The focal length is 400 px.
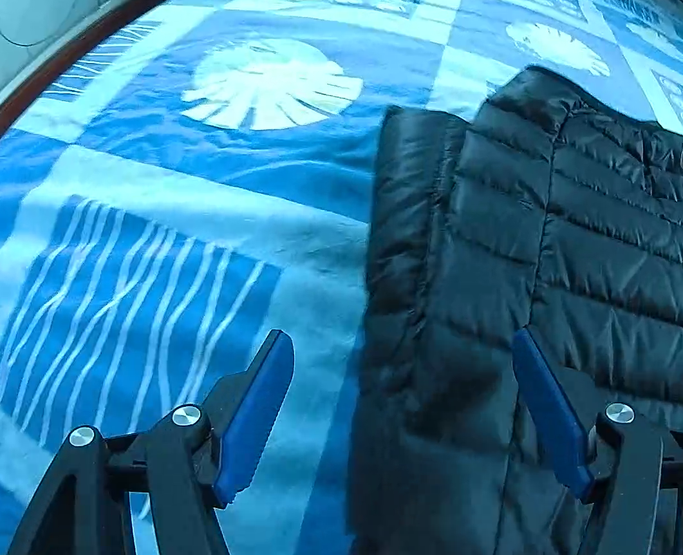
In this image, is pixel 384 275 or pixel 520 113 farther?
pixel 520 113

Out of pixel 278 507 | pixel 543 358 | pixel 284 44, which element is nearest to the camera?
pixel 543 358

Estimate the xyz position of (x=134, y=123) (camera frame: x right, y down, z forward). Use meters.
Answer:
(-0.156, -0.105, 0.244)

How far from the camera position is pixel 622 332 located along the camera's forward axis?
0.418 ft

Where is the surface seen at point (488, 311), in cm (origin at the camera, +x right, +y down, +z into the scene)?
(5.3, 1.3, 13.5)

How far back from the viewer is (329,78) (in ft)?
0.888

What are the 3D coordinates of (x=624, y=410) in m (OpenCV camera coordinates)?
(0.059, 0.031, 0.065)

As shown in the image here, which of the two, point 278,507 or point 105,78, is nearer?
point 278,507

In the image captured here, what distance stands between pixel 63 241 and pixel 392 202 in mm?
199

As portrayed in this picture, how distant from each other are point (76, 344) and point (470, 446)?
7.48 inches

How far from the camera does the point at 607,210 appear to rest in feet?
0.515

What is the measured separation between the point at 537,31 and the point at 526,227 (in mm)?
382

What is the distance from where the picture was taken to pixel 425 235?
6.08 inches

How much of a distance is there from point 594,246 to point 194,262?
0.193 m

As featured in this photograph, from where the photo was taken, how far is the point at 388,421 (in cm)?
12.6

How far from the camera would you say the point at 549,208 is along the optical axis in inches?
6.19

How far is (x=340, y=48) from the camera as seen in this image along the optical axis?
29.5 centimetres

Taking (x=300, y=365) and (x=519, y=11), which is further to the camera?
(x=519, y=11)

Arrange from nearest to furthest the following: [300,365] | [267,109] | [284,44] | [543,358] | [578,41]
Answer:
[543,358]
[300,365]
[267,109]
[284,44]
[578,41]

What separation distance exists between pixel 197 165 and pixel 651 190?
0.274m

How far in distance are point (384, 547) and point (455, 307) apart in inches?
3.50

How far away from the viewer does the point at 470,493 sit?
11.0cm

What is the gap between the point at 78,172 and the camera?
22.2cm
